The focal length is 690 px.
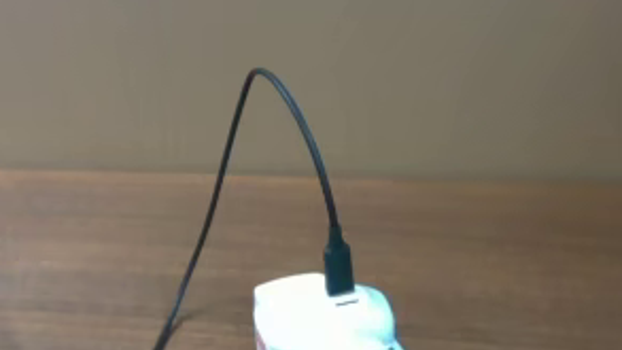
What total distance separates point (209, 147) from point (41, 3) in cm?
19.5

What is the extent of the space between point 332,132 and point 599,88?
0.774 ft

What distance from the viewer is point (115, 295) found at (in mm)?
468

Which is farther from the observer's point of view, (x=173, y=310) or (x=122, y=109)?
(x=122, y=109)

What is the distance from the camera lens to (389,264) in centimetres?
49.8

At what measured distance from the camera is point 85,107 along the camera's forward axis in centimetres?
65.6

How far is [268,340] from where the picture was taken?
1.103 ft

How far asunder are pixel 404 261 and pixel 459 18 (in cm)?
21.8

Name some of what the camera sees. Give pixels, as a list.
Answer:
- charger cable (317, 160)

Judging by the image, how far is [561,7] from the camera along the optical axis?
0.567m

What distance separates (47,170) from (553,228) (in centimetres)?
47.1

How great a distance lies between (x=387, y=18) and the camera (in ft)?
1.930

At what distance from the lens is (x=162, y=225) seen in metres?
0.564

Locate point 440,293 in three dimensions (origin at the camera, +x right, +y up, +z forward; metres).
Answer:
(0.087, -0.080, 0.461)

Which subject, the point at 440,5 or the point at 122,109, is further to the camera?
the point at 122,109

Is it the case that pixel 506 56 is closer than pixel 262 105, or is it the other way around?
pixel 506 56

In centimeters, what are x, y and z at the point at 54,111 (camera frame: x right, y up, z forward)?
(-24.5, 6.0, 66.2)

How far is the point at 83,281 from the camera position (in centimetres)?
48.7
